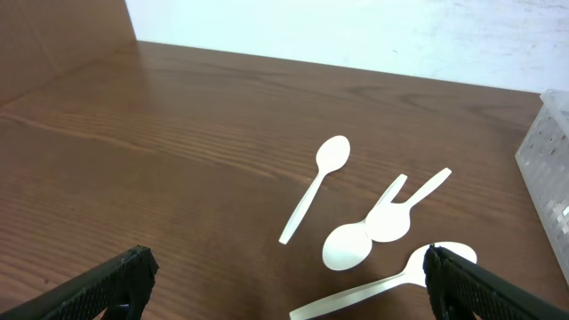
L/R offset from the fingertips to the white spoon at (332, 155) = Right by 0.056 metres.
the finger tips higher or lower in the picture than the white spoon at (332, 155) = Lower.
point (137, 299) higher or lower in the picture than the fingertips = Lower.
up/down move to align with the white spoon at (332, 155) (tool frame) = Down by 0.077 metres.
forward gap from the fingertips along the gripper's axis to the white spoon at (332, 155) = 0.248 metres.
